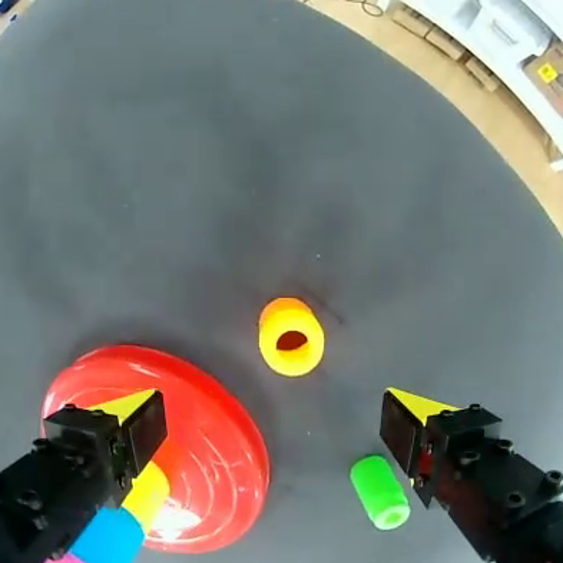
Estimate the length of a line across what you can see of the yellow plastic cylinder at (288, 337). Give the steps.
Real size ~ 2.7 cm
Endpoints: (260, 337), (324, 337)
Apparent size = 324 - 260 = 64 px
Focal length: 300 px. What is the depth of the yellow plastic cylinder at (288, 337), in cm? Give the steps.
Depth = focal length * real size / apparent size = 300 * 2.7 / 64 = 12.7 cm
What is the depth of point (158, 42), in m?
0.165
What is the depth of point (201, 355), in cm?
17.6
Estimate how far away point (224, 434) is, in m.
0.155
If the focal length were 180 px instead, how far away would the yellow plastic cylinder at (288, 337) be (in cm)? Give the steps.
Depth = focal length * real size / apparent size = 180 * 2.7 / 64 = 7.6 cm
